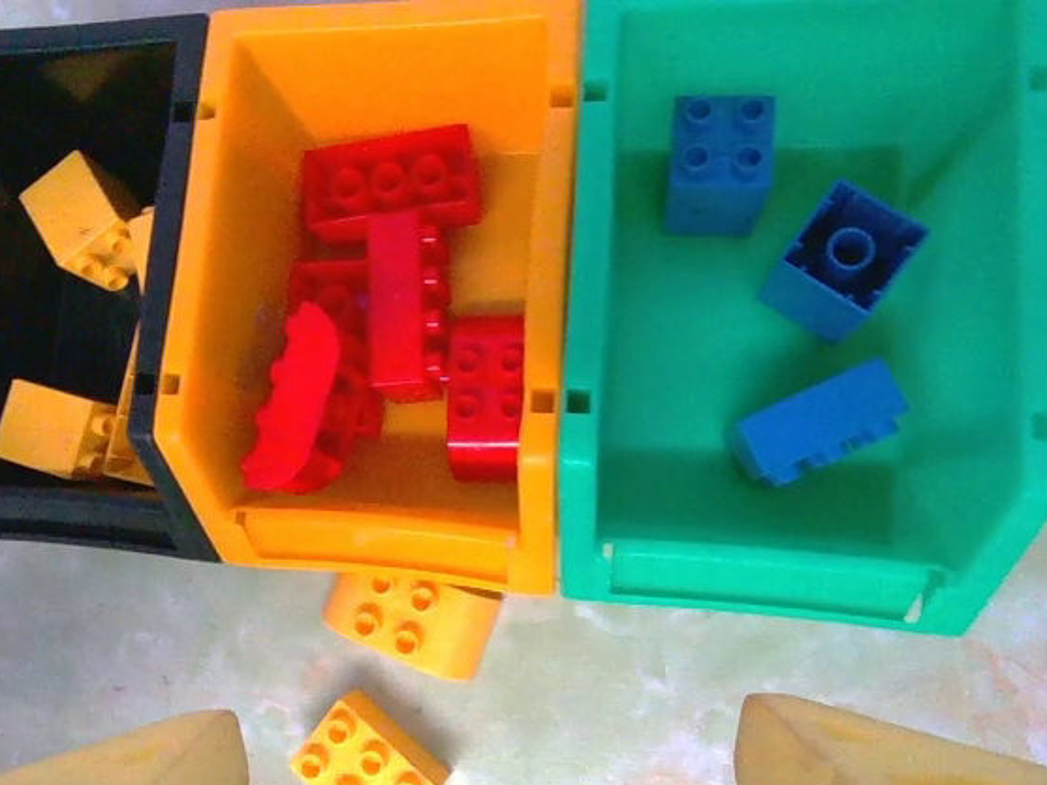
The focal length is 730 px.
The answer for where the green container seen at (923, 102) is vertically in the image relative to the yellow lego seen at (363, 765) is up.
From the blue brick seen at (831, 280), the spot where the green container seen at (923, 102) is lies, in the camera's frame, 1.2 in to the right, 2.2 in up and 0.0 in forward.
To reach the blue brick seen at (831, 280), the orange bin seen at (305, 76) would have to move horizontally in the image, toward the right.
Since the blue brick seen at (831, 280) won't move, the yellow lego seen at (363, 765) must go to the right in the image to meet it.
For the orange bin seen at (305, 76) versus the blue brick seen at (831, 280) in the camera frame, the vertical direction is up.
